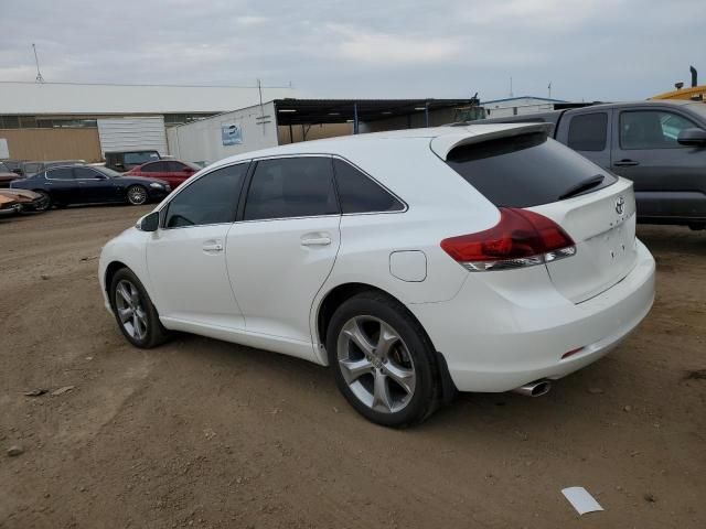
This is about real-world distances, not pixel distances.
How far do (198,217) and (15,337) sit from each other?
257 centimetres

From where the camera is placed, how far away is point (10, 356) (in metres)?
5.10

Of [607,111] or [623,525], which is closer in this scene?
[623,525]

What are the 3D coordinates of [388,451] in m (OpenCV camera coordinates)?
(0.19, 0.97, 3.14)

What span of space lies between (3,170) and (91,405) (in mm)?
22041

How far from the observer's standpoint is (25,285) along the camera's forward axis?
25.6 ft

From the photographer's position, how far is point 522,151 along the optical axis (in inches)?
133

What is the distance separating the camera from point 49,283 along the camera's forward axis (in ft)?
25.7

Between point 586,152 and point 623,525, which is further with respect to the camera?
point 586,152

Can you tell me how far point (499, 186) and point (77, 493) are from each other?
261 centimetres

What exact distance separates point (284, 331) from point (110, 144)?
35010 mm

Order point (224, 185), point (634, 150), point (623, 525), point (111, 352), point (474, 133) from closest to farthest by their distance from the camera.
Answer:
point (623, 525) → point (474, 133) → point (224, 185) → point (111, 352) → point (634, 150)

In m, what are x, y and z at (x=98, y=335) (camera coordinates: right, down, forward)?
(-2.33, 0.65, 5.54)

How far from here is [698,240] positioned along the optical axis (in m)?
7.67

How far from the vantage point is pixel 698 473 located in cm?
277

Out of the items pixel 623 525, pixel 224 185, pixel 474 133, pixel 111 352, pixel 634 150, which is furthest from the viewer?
pixel 634 150

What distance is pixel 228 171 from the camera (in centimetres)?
425

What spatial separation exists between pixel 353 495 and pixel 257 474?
21.4 inches

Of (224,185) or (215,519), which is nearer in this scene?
(215,519)

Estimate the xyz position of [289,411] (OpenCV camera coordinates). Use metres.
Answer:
(-0.39, 0.90, 3.71)

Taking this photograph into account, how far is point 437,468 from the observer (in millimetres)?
2975

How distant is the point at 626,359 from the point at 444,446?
5.38 ft

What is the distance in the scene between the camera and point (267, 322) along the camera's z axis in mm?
3885
